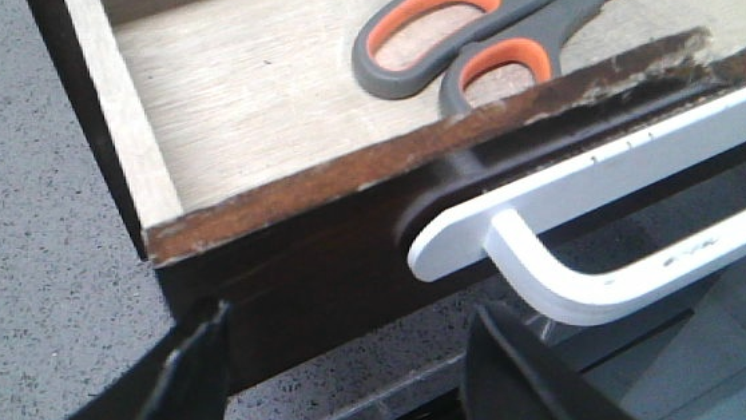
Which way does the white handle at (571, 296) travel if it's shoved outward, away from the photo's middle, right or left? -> right
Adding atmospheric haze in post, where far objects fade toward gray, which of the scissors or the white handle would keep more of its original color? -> the white handle
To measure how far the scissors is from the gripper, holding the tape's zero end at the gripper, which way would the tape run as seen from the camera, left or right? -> right
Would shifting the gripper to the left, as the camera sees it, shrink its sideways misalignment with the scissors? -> no
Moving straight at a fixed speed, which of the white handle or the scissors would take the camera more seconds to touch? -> the scissors
